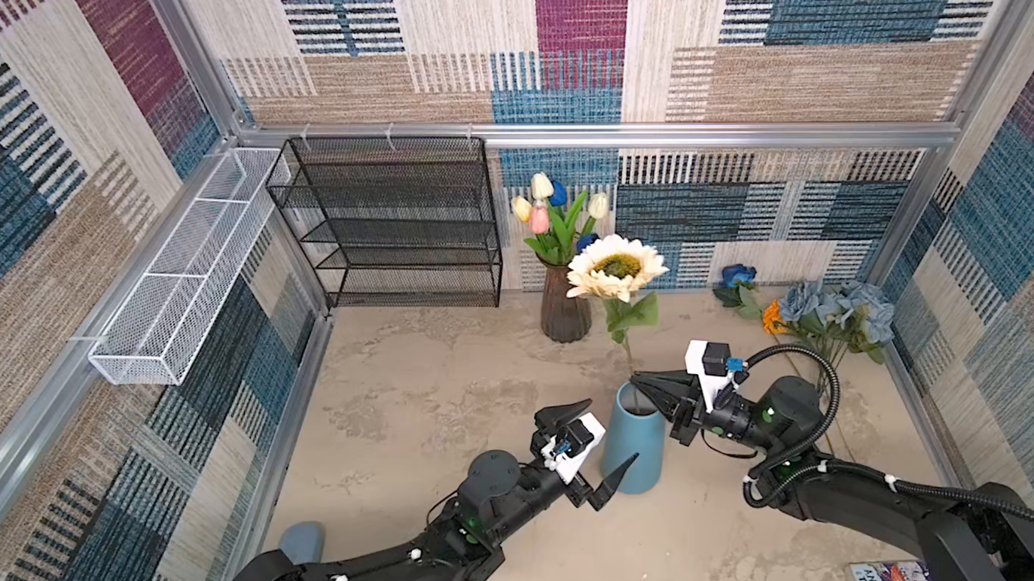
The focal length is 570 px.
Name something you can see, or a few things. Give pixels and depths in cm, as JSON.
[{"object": "black wire shelf rack", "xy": [387, 220], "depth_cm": 112.9}, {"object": "white wire mesh basket", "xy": [229, 208], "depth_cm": 89.3}]
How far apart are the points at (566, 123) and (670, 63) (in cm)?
19.3
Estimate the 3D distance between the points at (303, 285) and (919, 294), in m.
1.248
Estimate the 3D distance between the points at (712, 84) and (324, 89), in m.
0.625
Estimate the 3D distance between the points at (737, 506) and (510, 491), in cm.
47.2
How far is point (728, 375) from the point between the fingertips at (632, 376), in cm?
13.7
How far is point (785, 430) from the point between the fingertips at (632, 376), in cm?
20.4
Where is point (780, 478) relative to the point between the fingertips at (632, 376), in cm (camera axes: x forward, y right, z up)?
-8.6, 16.6, -11.6
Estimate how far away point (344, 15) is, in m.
0.826
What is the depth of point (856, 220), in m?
1.167
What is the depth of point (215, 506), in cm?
89.6
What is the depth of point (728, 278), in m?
1.225
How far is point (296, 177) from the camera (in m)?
0.953
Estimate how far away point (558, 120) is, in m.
0.976
